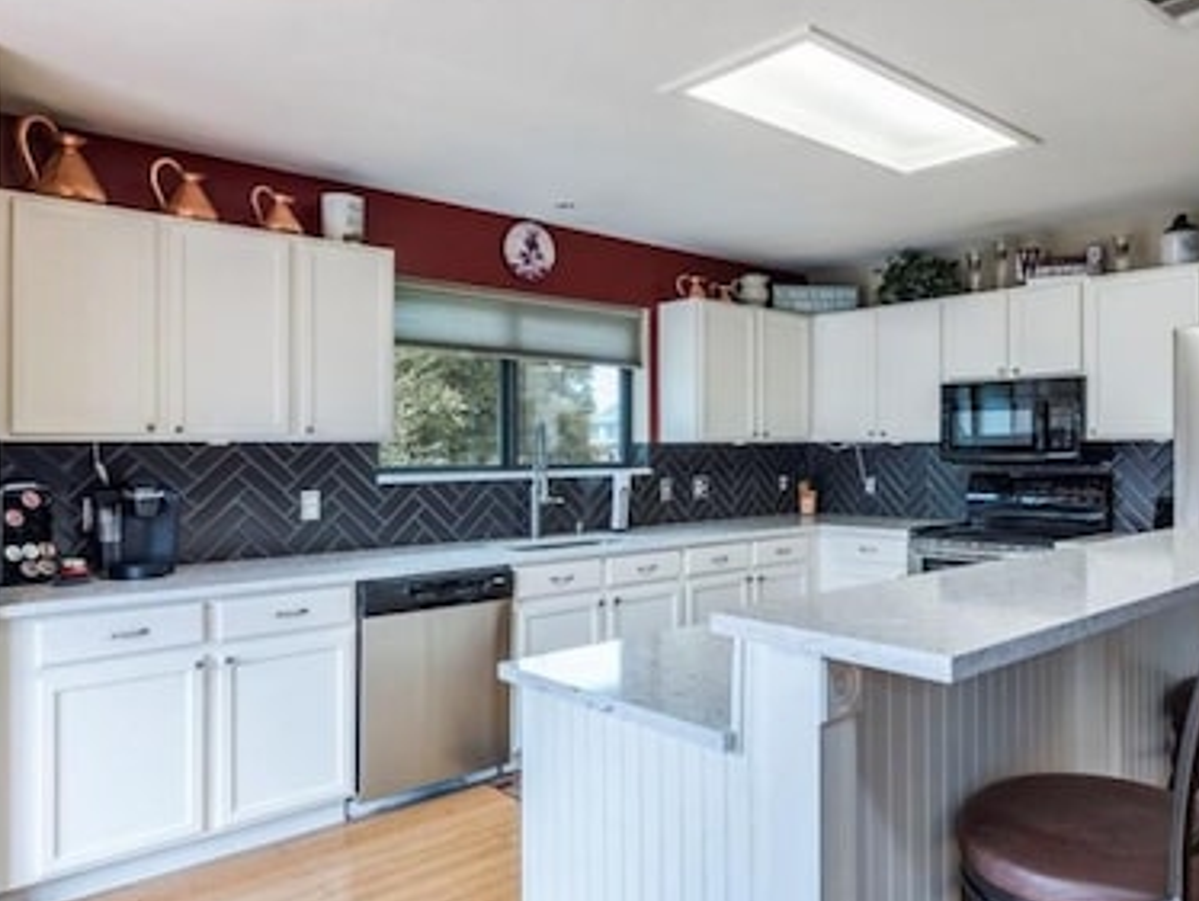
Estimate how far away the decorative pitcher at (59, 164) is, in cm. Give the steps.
Opposite edges: (17, 120), (106, 202)
Real size ≈ 39.2 cm
Size in pixels = √((106 − 17)² + (202 − 120)²) = 121 px
Focal length ≈ 950 px
Distance from the camera = focal length × real size ÷ size in pixels = 950 × 39.2 ÷ 121 = 307.8 cm
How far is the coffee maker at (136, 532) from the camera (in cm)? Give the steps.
Opposite edges: (136, 485), (136, 580)
Real size ≈ 31.9 cm
Size in pixels = 580 − 485 = 95 px
Distance from the camera = focal length × real size ÷ size in pixels = 950 × 31.9 ÷ 95 = 319.0 cm
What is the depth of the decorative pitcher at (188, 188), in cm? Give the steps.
Opposite edges: (152, 162), (219, 220)
Real size ≈ 31.5 cm
Size in pixels = √((219 − 152)² + (220 − 162)²) = 89 px
Distance from the camera = focal length × real size ÷ size in pixels = 950 × 31.5 ÷ 89 = 336.2 cm
